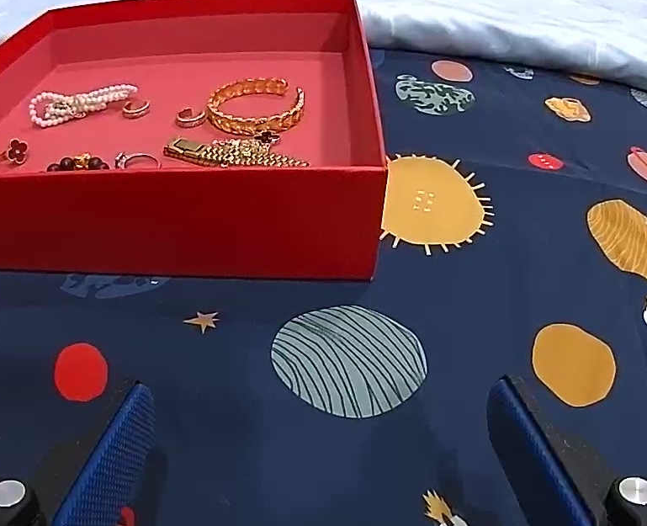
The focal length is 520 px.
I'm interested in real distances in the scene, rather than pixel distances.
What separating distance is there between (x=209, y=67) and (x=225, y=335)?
0.238 metres

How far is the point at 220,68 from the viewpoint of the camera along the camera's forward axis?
1.117ft

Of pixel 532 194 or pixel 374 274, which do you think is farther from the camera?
pixel 532 194

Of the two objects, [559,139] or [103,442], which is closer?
[103,442]

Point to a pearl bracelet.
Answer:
(74,103)

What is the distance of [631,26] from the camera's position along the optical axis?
1.360 feet

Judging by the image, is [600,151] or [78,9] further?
[78,9]

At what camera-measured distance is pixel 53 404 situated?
0.498 ft

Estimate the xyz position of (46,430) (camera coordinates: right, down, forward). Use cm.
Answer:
(-8.9, 5.4, 14.5)

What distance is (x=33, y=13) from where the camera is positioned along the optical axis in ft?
1.215

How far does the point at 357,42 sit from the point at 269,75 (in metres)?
0.083

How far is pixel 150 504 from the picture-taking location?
13.2 centimetres

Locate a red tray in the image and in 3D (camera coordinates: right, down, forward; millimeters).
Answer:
[133,234], at (-68, -10, 178)

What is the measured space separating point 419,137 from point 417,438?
17.8cm

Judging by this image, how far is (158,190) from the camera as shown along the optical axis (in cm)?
16.4

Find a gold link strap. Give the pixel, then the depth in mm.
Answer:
(234, 151), 254 mm

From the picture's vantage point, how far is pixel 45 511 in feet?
0.226

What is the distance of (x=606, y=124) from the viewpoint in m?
0.314

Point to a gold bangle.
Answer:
(255, 108)

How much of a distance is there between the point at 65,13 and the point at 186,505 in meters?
0.367

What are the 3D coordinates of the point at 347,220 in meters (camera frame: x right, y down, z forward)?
(0.008, -0.014, 0.176)
